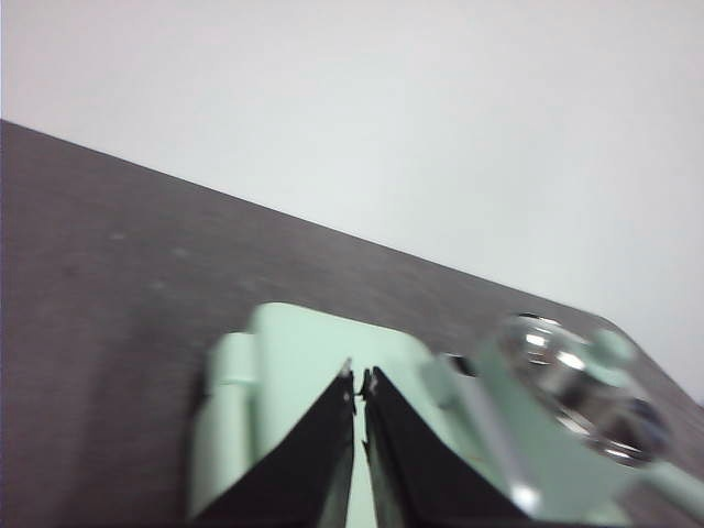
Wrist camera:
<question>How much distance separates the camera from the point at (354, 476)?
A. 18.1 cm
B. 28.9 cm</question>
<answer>B</answer>
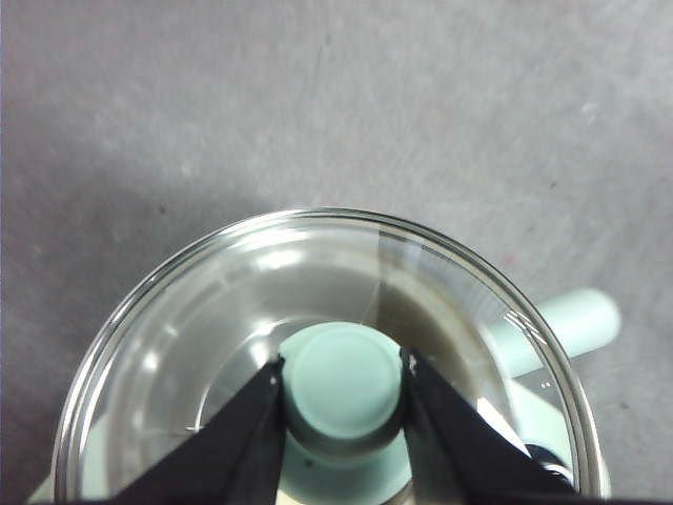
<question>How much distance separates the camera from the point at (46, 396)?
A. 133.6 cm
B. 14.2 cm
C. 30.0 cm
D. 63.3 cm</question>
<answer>C</answer>
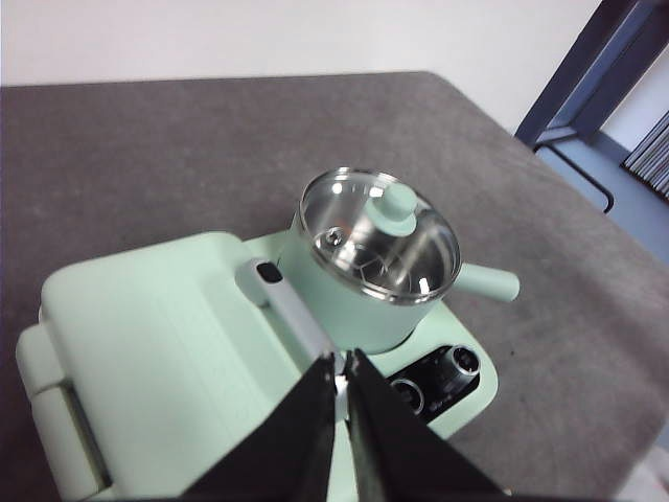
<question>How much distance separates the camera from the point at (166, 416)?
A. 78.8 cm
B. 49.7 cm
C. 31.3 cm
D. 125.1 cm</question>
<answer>C</answer>
